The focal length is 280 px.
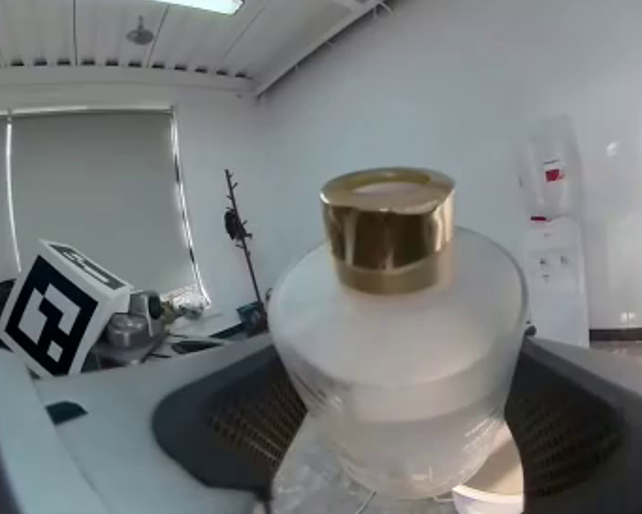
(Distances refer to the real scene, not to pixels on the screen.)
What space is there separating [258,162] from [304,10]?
169.3 centimetres

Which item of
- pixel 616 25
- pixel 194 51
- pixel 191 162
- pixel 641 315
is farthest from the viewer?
pixel 191 162

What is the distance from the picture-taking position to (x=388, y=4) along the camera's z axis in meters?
1.642

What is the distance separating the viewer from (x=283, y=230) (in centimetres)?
355.7

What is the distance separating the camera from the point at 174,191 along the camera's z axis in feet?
9.185

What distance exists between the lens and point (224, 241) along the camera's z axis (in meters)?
3.056

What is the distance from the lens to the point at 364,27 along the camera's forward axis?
1883mm

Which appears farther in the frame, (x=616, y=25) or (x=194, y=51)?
(x=194, y=51)

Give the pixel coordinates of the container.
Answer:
(398, 321)

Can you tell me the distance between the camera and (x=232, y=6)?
1.373m

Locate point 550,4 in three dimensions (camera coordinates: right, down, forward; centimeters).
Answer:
(118.9, -139.9, 82.3)

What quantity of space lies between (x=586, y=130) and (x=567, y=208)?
46.4 centimetres

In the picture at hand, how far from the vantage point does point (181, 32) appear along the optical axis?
1.971 m

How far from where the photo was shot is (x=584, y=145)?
98.3 cm

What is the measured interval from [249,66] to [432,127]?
222.0 centimetres

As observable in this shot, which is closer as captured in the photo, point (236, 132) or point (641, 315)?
point (641, 315)

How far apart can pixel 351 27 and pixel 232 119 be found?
1.633 meters

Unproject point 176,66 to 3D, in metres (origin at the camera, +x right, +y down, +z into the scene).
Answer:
(-1.582, -1.776, 2.478)
